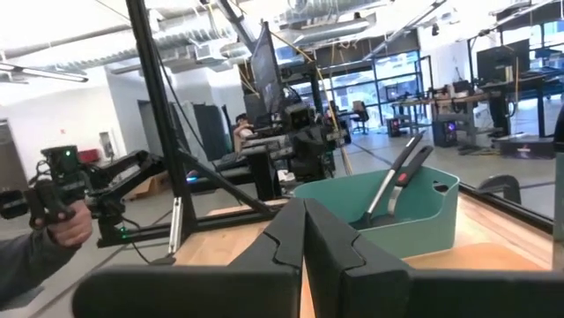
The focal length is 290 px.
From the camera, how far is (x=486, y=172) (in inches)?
125.71

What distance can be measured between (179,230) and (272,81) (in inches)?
31.74

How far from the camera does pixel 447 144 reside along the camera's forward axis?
462.6 cm

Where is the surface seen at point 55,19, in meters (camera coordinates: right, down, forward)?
(-2.999, -1.875, 3.767)

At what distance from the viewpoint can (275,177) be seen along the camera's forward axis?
132.9 cm

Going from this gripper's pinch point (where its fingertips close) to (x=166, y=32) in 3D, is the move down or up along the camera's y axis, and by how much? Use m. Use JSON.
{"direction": "up", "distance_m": 1.907}

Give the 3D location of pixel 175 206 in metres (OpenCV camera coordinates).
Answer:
(-0.282, 0.123, 0.771)

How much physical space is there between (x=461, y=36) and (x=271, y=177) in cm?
529.8

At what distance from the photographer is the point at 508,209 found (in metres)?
0.567

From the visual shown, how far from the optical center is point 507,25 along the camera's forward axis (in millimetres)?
4531

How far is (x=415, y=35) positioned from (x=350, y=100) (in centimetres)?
163.2

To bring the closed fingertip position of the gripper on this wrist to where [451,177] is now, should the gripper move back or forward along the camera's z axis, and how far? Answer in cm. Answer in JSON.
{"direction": "forward", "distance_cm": 38.3}

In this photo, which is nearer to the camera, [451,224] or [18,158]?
[451,224]

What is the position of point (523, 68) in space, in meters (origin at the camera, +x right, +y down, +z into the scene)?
(3.080, -1.166, 3.575)

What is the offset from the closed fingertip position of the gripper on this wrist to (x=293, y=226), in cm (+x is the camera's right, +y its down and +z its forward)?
(-0.7, -0.1, -3.1)

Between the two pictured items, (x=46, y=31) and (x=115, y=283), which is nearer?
(x=115, y=283)

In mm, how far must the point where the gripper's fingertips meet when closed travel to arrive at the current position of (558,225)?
422

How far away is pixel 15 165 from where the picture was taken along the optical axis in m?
4.598

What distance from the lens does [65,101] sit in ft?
15.381

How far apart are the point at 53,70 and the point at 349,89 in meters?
5.045

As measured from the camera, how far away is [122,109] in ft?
16.246

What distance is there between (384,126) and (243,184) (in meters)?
4.725

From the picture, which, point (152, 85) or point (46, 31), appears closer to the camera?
point (152, 85)

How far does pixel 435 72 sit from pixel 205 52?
13.678 feet

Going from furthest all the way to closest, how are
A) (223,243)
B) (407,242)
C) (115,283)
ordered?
1. (223,243)
2. (407,242)
3. (115,283)

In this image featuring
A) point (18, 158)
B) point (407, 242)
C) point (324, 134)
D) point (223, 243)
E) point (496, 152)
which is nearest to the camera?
point (407, 242)

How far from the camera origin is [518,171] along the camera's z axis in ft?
10.161
